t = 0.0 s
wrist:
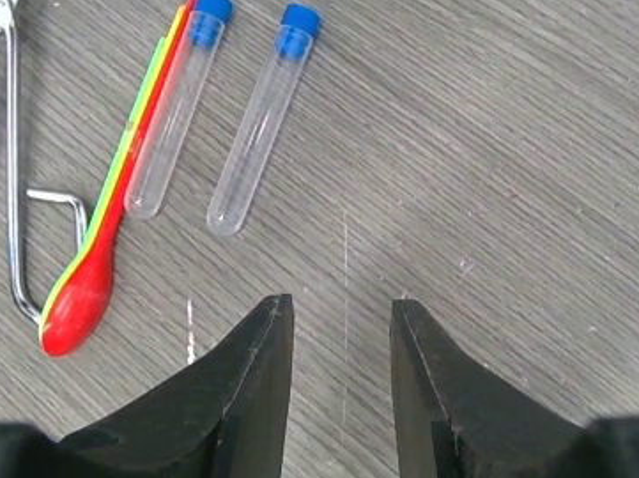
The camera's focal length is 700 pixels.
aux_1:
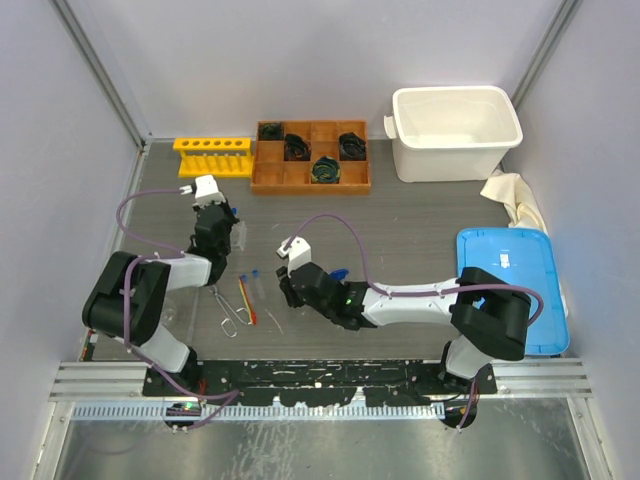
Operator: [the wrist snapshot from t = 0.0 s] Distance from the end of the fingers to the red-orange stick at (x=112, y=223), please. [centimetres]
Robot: 12.5
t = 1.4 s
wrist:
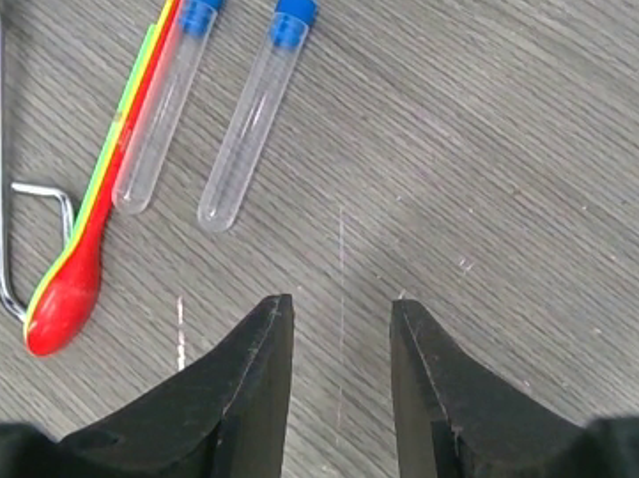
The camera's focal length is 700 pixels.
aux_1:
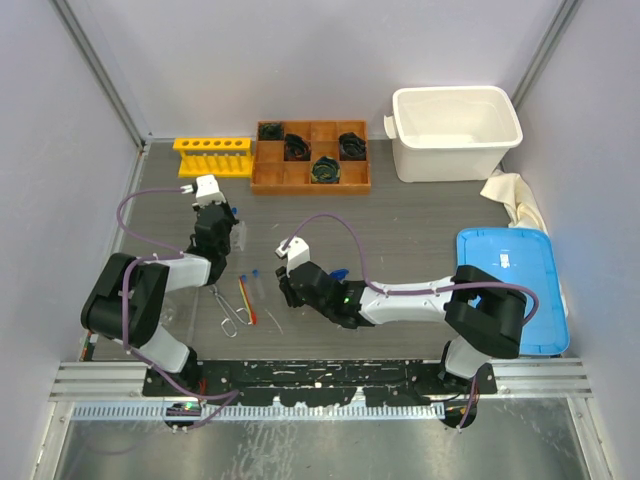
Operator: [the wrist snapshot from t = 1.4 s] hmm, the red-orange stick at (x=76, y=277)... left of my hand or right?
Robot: left
